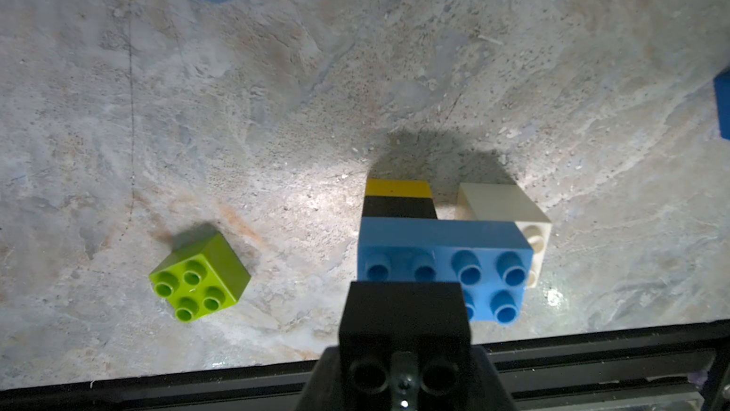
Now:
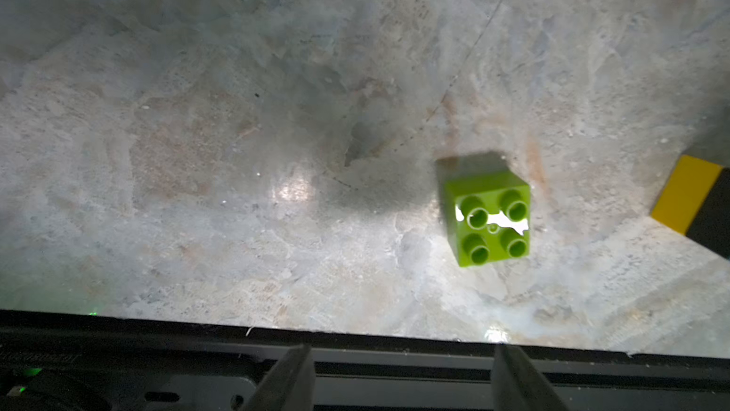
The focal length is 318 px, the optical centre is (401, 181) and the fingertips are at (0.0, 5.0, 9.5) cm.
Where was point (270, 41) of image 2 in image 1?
out of view
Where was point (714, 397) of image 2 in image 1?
[537, 374]
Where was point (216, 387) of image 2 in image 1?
out of view
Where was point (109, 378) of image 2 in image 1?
out of view
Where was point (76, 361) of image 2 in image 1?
out of view
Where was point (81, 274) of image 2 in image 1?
out of view
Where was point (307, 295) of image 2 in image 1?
[119, 352]
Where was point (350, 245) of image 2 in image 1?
[129, 313]
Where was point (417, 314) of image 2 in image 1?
[213, 351]
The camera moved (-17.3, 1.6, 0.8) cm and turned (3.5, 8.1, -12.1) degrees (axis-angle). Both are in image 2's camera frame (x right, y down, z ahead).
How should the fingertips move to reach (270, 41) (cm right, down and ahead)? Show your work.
Same point in image 1: out of view, so can't triangulate
Depth ≈ 11.8 cm
Right of the camera ≈ -4.9 cm
Down from the camera ≈ -4.9 cm
From the fingertips = (right, down, depth) − fingertips = (-4.9, -4.9, 11.8) − (0.0, 5.0, 9.5) = (-4.9, -9.9, 2.3) cm
Is that point where the fingertips would close? no
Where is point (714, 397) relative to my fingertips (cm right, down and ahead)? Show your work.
Same point in image 1: (537, 374)
Lens distortion: small
Without the rotation = (537, 374) rotated by (-3.5, -8.1, 12.1) degrees = (447, 413)
Disparity in x = 447 − 714 = -267 px
Pixels from centre = 447 − 401 = 46 px
Depth = (focal length × move right − pixels from centre × move ahead) ÷ disparity = (318 × (-17.3) − 46 × 0.8) ÷ (-267) = (-5501.4 − 36.8) ÷ (-267) = -5538.2 ÷ (-267) = 20.7 cm
Right of the camera ≈ 20.5 cm
Down from the camera ≈ 13.2 cm
From the fingertips = (right, down, depth) − fingertips = (20.5, 13.2, 20.7) − (0.0, 5.0, 9.5) = (20.5, 8.2, 11.2) cm
Is that point where the fingertips would close? no
